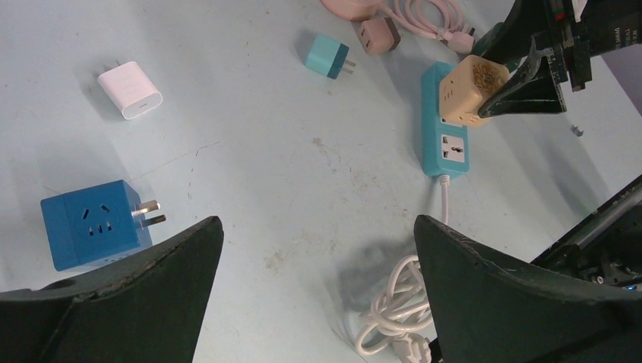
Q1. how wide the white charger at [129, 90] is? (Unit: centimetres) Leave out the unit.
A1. 4.1

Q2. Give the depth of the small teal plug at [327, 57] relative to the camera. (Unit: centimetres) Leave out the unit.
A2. 39.9

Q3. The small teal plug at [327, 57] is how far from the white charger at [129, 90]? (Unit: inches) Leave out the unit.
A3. 8.7

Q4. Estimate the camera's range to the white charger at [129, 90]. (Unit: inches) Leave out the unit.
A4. 12.7

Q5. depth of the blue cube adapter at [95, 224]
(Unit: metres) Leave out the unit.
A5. 0.255

